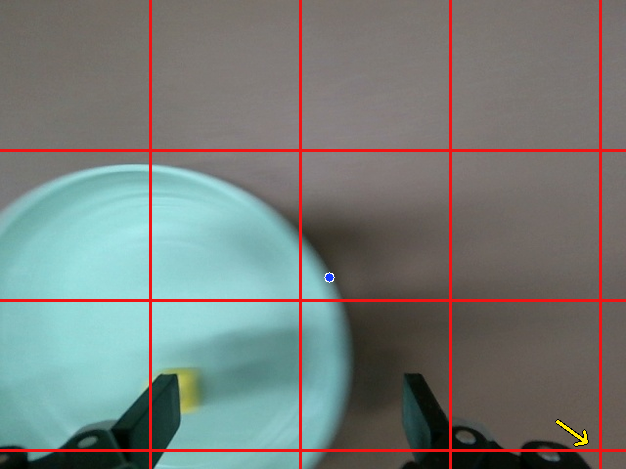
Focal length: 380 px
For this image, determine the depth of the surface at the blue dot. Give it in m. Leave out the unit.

0.206

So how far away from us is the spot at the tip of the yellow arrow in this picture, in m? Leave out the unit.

0.219

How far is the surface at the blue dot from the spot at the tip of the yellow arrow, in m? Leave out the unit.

0.179

